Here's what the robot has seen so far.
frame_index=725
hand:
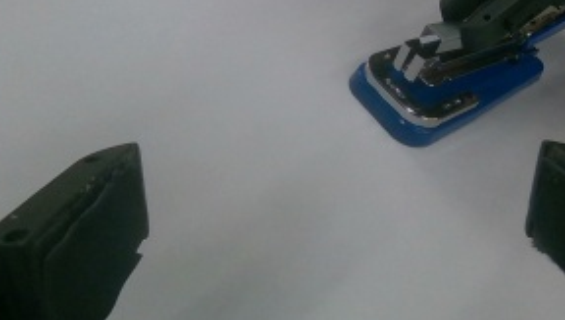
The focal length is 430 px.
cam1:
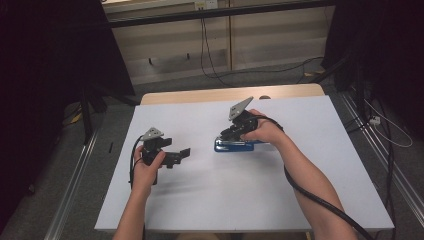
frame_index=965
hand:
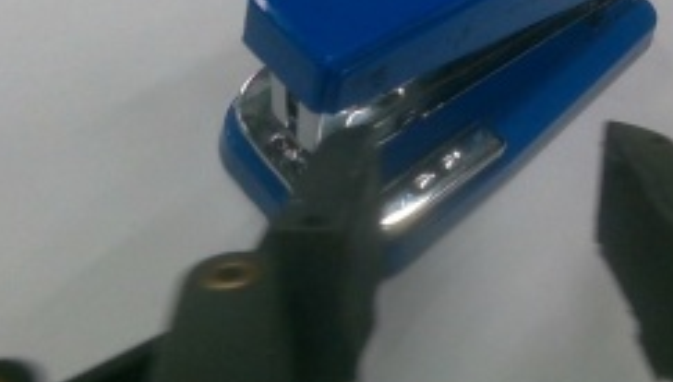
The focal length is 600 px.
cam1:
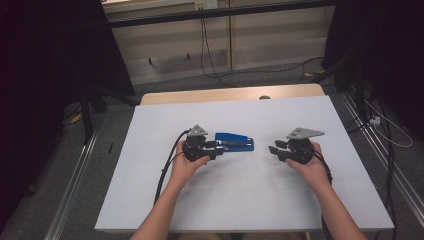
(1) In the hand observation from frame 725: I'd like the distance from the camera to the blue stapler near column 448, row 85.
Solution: 0.223 m.
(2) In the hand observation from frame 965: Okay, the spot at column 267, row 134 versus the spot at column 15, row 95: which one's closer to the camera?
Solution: The spot at column 267, row 134.
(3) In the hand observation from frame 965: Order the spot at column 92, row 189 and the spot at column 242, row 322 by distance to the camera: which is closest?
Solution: The spot at column 242, row 322.
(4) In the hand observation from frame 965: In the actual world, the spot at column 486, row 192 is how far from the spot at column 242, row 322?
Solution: 0.095 m.
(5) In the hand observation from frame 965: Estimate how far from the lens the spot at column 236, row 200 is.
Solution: 0.148 m.
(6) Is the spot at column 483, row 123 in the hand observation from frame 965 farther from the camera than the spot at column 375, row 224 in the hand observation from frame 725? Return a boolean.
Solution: False
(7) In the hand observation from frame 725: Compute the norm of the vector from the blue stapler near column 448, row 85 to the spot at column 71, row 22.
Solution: 0.204 m.
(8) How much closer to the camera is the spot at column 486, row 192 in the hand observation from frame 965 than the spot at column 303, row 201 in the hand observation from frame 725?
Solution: 0.039 m.
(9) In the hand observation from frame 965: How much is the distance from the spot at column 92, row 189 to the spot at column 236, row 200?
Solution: 0.032 m.
